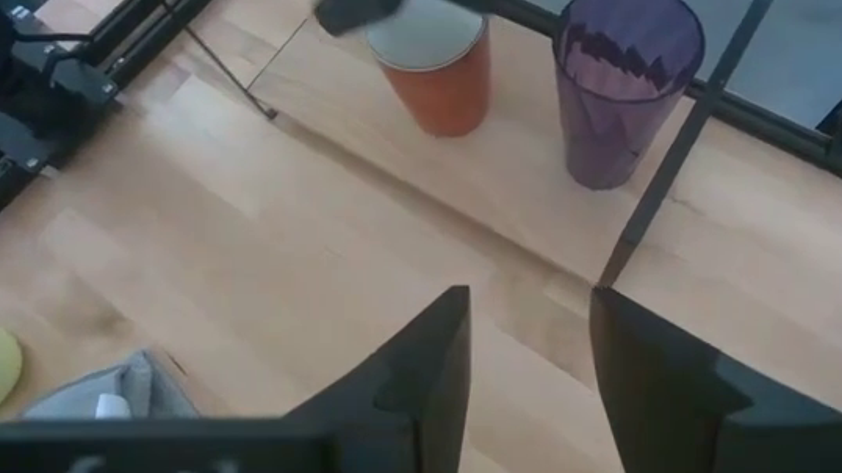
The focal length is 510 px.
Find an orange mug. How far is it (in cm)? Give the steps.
Location: (429, 43)
Endpoints: (397, 91), (487, 26)
Apparent size = √((487 − 397)² + (91 − 26)²) = 111 px
Real size ≈ 8.2 cm
Depth = focal length × real size / apparent size = 510 × 8.2 / 111 = 37.7 cm
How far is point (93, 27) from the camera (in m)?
0.621
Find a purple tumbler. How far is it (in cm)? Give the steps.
Location: (628, 38)
Endpoints: (552, 42), (667, 115)
Apparent size = √((667 − 552)² + (115 − 42)²) = 136 px
Real size ≈ 8.6 cm
Depth = focal length × real size / apparent size = 510 × 8.6 / 136 = 32.2 cm
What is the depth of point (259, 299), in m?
0.481
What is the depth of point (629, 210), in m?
0.431
